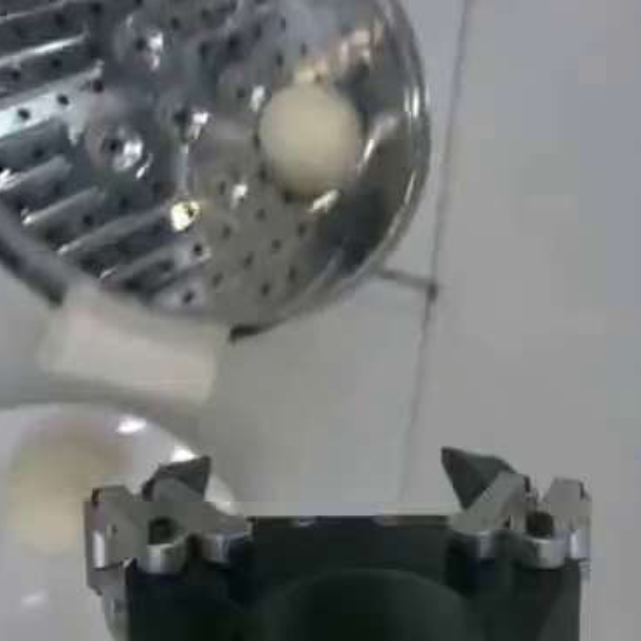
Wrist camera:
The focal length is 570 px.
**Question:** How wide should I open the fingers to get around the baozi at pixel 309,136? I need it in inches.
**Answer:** 2.7 in.

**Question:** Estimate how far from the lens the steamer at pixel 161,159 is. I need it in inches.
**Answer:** 14.2 in.

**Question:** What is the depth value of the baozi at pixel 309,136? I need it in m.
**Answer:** 0.371 m.

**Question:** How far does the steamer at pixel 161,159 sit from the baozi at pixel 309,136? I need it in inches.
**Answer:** 3.8 in.

